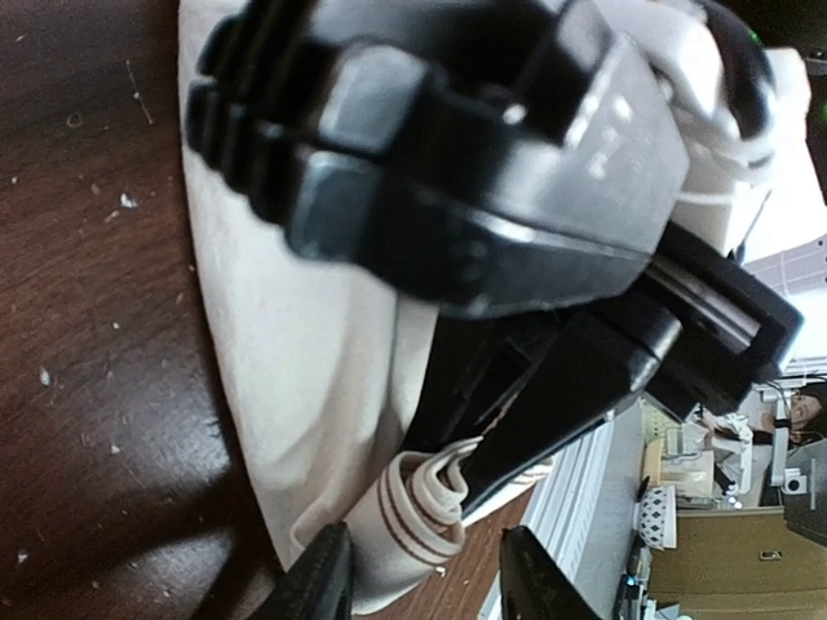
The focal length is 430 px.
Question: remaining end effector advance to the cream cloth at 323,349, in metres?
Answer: About 0.032 metres.

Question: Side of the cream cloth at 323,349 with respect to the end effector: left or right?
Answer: Left for the cream cloth at 323,349.

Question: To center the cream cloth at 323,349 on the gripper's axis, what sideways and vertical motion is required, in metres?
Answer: You'd move 0.027 metres left and 0.035 metres up.

